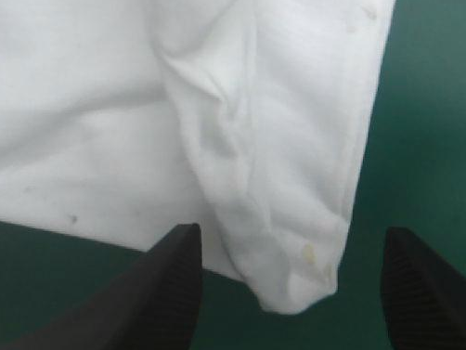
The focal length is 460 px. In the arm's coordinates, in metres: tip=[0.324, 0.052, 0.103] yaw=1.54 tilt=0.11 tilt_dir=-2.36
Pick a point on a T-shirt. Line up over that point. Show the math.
T-shirt: at (288, 272)
Spot straight below the gripper: (295, 226)
Error right in the picture ≈ -0.002 m
Error up in the picture ≈ -0.012 m
Picture right, in the arm's axes = (cos(yaw), sin(yaw)) = (cos(1.54), sin(1.54)) = (0.031, 1.000)
Picture up, in the arm's axes = (-sin(yaw), cos(yaw)) = (-1.000, 0.031)
Move = error right · picture right + error up · picture up = -0.002 · (0.031, 1.000) + (-0.012) · (-1.000, 0.031) = (0.012, -0.002) m
New position = tip + move = (0.324, 0.052) + (0.012, -0.002) = (0.336, 0.050) m
Length of the move = √(0.012² + (-0.002)²) = 0.012 m
Lined up before the move (within 0.02 m)? 0.012 < 0.02, so yes
